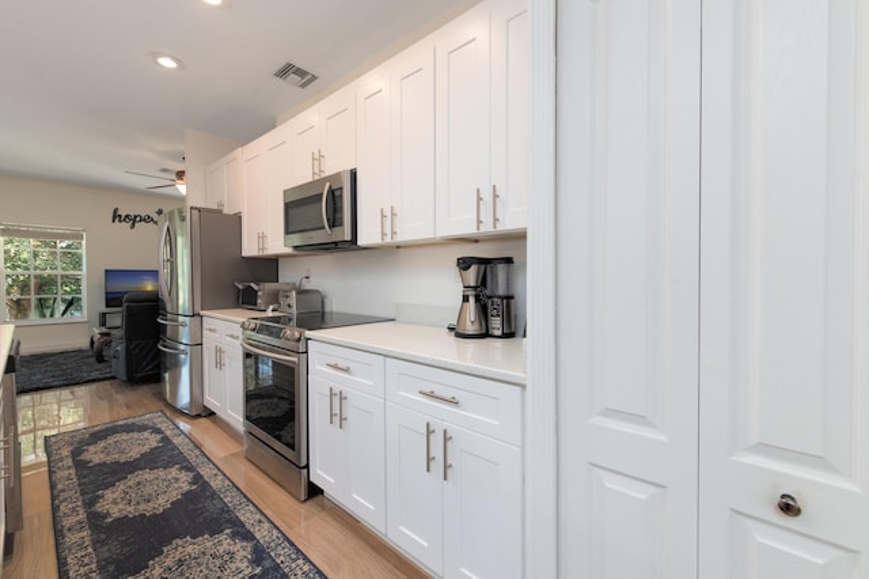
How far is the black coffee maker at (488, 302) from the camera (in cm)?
178.4
